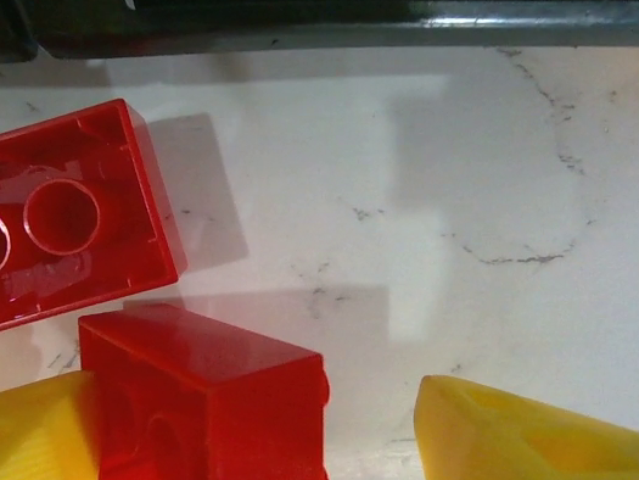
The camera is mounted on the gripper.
Which direction and how far sideways to align the fingertips with the glossy red brick at (209,436)?

0.7cm left.

If I'm looking through this camera, how far away is the glossy red brick at (209,436)?

7.1cm.

